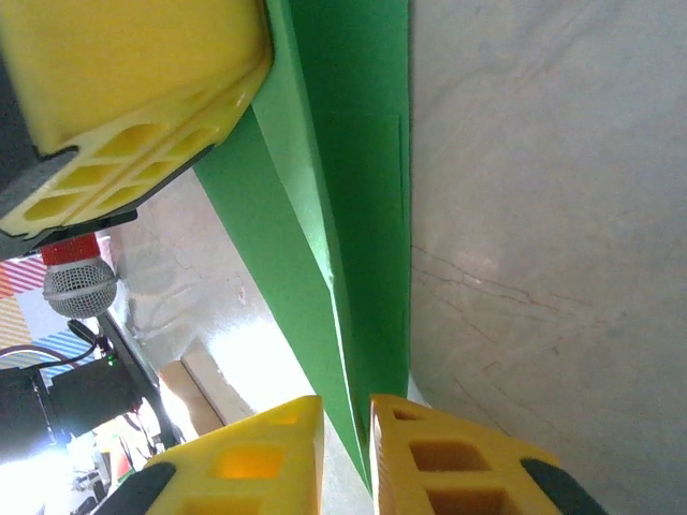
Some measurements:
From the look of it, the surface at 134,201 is 4.3 inches from the camera.
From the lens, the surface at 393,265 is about 3.3 inches away.
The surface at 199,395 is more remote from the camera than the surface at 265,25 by 6.8 inches.
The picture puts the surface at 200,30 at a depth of 2.5 inches.
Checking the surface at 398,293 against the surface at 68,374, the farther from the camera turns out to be the surface at 68,374.
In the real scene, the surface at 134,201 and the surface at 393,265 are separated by 2.7 inches, point to point.
